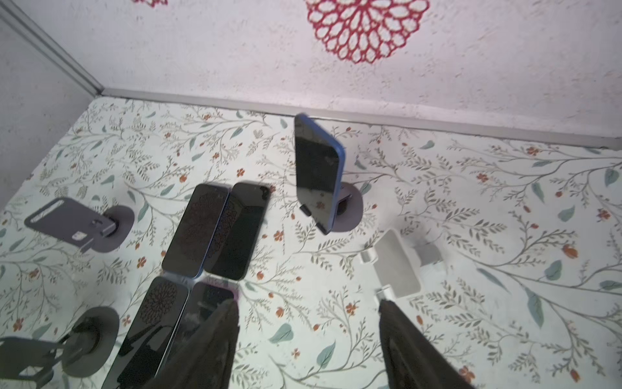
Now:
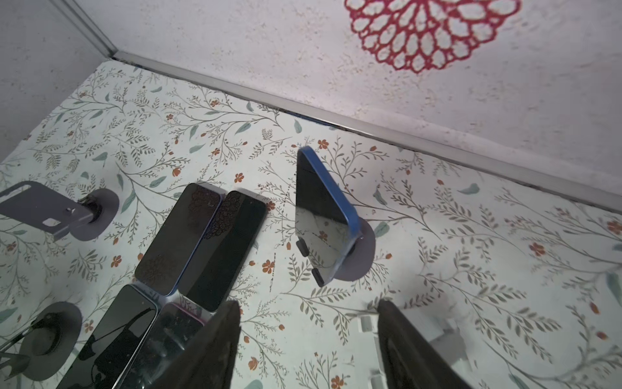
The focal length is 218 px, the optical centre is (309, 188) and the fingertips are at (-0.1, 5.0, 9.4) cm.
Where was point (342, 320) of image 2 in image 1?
[346, 261]
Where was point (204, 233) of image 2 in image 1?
[218, 220]
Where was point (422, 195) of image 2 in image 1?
[393, 156]
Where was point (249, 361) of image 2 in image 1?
[276, 311]
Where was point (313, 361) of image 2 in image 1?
[328, 297]
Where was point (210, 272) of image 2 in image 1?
[229, 250]
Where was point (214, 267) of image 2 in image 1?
[232, 245]
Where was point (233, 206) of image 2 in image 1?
[239, 194]
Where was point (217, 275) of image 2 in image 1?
[236, 251]
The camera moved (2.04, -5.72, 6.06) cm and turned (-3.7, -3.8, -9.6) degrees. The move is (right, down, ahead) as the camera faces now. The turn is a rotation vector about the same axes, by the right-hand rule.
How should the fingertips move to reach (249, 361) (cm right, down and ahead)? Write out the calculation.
Same point in image 1: (276, 311)
Lens distortion: small
Corrected for the turn = (276, 311) rotated by (3.7, 3.8, 9.6) degrees = (273, 286)
Disparity in y = 286 - 361 = -75 px
Pixels from centre = 286 - 188 = 98 px
Depth = (focal length · move down - pixels from centre · move ahead) / disparity = (218 · (-5.72) - 98 · 6.06) / (-75) = (-1246.96 - 593.88) / (-75) = -1840.84 / (-75) = 24.5 cm
Right of the camera ≈ -6.8 cm
Down from the camera ≈ 18.3 cm
From the fingertips = (right, down, depth) - fingertips = (-6.8, 18.3, 24.5) - (-0.1, 5.0, 9.4) = (-6.7, 13.3, 15.1) cm
Between the fingers? no
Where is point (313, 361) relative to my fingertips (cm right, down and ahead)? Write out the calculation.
Same point in image 1: (328, 297)
Lens distortion: small
Corrected for the turn = (328, 297) rotated by (3.7, 3.8, 9.6) degrees = (325, 283)
Disparity in y = 283 - 361 = -78 px
Pixels from centre = 283 - 188 = 95 px
Depth = (focal length · move down - pixels from centre · move ahead) / disparity = (218 · (-5.72) - 95 · 6.06) / (-78) = (-1246.96 - 575.7) / (-78) = -1822.66 / (-78) = 23.4 cm
Right of the camera ≈ 0.4 cm
Down from the camera ≈ 17.4 cm
From the fingertips = (right, down, depth) - fingertips = (0.4, 17.4, 23.4) - (-0.1, 5.0, 9.4) = (0.5, 12.4, 14.0) cm
Between the fingers? no
